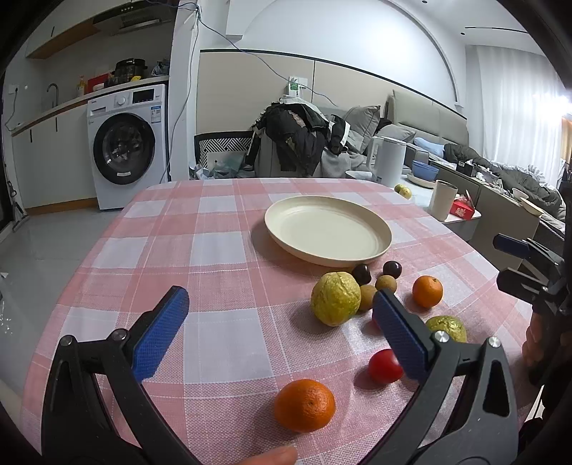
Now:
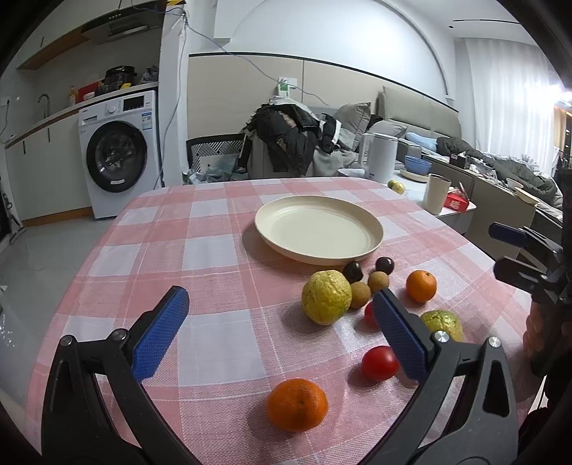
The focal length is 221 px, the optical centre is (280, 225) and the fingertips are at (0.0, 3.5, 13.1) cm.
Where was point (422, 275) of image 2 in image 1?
[429, 281]
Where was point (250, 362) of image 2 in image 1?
[256, 361]
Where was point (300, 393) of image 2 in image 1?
[309, 394]
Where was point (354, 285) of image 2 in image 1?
[363, 288]
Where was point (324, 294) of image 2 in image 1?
[335, 295]
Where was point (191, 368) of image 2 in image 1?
[195, 366]
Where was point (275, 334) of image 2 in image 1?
[283, 333]
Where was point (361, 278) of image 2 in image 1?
[370, 280]
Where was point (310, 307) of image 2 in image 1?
[320, 308]
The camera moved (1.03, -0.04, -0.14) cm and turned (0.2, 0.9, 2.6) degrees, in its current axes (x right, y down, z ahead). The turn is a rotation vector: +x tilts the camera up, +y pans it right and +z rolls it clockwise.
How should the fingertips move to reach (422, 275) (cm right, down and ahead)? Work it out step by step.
In image 1: (429, 281)
Lens distortion: too large to triangulate
Depth by eye ≈ 24.5 cm
Right of the camera ≈ 19.0 cm
Down from the camera ≈ 6.8 cm
From the fingertips = (right, down, depth) - fingertips = (19.0, 6.8, 24.5) - (0.0, 3.5, 13.1) = (19.0, 3.3, 11.4) cm
Between the fingers? no
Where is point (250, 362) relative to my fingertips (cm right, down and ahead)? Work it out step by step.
In image 1: (256, 361)
Lens distortion: too large to triangulate
Depth by eye ≈ 18.4 cm
Right of the camera ≈ -3.0 cm
Down from the camera ≈ 13.4 cm
From the fingertips = (right, down, depth) - fingertips = (-3.0, 13.4, 18.4) - (0.0, 3.5, 13.1) = (-3.0, 9.9, 5.3) cm
Between the fingers? no
